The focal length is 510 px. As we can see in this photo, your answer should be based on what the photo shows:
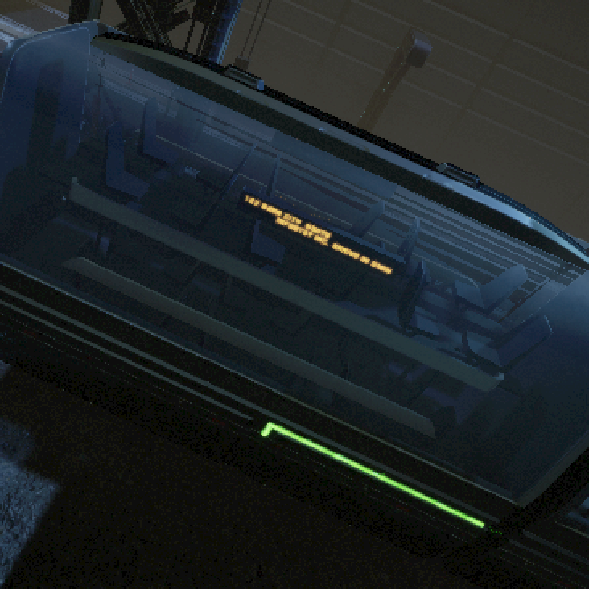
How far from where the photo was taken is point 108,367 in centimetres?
707

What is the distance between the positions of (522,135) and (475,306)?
16.8 m

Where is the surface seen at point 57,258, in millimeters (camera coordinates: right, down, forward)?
(-3841, -585, 7791)

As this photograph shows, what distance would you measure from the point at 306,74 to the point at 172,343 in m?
18.0

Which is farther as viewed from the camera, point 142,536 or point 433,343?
point 142,536

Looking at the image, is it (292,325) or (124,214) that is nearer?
(124,214)

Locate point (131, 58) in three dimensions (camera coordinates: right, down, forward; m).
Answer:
(-1.92, -2.76, 5.65)

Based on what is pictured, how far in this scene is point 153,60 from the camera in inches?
223

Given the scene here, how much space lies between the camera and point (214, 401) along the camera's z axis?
7124mm

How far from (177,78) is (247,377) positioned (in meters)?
3.79

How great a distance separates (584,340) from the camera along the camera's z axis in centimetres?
735

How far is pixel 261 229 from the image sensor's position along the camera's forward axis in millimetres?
7499

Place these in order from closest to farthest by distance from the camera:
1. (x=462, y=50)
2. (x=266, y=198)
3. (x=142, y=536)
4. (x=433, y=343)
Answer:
1. (x=266, y=198)
2. (x=433, y=343)
3. (x=142, y=536)
4. (x=462, y=50)

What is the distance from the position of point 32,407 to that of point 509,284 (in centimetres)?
774

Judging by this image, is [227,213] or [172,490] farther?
[172,490]

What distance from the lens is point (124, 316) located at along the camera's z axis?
653 centimetres

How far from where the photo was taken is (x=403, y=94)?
21.3m

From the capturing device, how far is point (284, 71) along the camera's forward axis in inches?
844

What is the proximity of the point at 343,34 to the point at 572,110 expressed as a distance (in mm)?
9121

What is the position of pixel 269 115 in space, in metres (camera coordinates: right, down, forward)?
(-0.32, -2.08, 5.86)

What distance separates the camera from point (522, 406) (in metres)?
7.93

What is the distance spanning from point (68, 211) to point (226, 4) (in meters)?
4.50

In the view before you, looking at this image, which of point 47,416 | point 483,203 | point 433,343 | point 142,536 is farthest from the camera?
point 47,416
